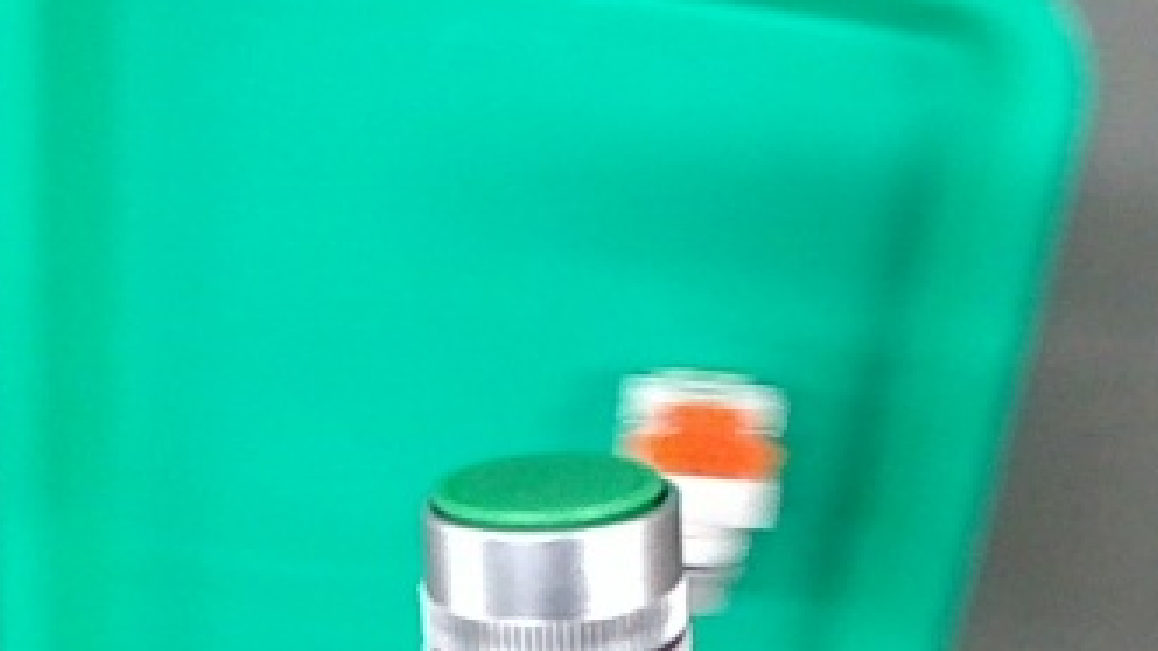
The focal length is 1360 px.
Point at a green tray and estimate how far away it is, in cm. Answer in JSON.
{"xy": [376, 148], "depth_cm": 35.4}
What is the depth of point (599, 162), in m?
0.356
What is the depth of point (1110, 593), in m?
0.406
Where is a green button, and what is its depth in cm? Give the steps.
Position in the image: (523, 495)
Opposite edges: (435, 493), (662, 493)
Size in the image = 662 - 435 = 227 px
Physical size: about 2.5 cm
Depth = focal length * physical size / size in the image = 1360 * 2.5 / 227 = 15.0 cm
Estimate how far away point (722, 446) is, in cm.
35.5
